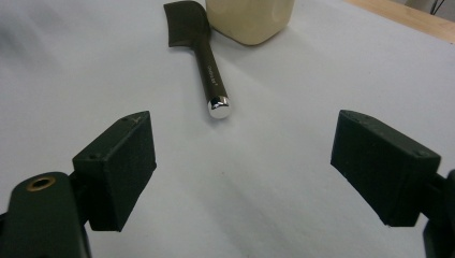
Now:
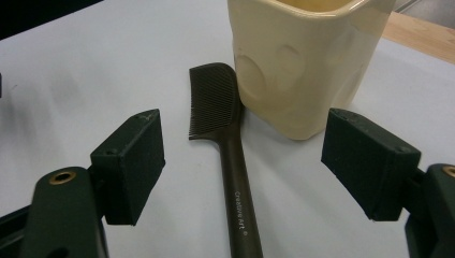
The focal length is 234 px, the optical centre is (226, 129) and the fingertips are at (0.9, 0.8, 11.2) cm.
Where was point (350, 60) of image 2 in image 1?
out of view
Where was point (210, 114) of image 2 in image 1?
[185, 31]
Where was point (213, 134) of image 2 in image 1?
[187, 41]
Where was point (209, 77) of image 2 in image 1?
[181, 10]
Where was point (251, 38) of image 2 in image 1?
out of view
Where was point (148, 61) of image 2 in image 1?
out of view
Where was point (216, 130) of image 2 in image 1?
[190, 38]
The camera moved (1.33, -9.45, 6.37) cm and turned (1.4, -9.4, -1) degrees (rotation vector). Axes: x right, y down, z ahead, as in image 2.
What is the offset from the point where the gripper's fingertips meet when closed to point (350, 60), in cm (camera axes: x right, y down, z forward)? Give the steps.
Match in image 1: out of view, so can't triangulate
Depth by eye ≈ 14.0 cm
Right of the camera = (x - centre x) × depth / focal length = (350 - 226) × 14.0 / 234 = 7.4 cm
Down from the camera = (y - centre y) × depth / focal length = (60 - 129) × 14.0 / 234 = -4.1 cm
Offset = (right, down, depth) - fingertips = (7.4, -4.1, 14.0) - (0.9, 0.8, 11.2) = (6.5, -4.9, 2.8) cm
Between the fingers? no
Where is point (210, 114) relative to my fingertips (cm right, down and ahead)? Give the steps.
Match in image 1: (185, 31)
Lens distortion: small
With the camera's turn undone = (185, 31) rotated by (-1.4, 9.4, 1) degrees = (226, 39)
Shift in y = 39 - 114 = -75 px
Pixels from centre = 39 - 129 = -90 px
Depth = (focal length × move down - pixels from centre × move ahead) / shift = (234 × (-9.45) - (-90) × 6.37) / (-75) = (-2211.3 - (-573.3)) / (-75) = -1638 / (-75) = 21.8 cm
Right of the camera = (x - centre x) × depth / focal length = (210 - 226) × 21.8 / 234 = -1.5 cm
Down from the camera = (y - centre y) × depth / focal length = (114 - 129) × 21.8 / 234 = -1.4 cm
Offset = (right, down, depth) - fingertips = (-1.5, -1.4, 21.8) - (0.9, 0.8, 11.2) = (-2.4, -2.2, 10.6) cm
Between the fingers? no
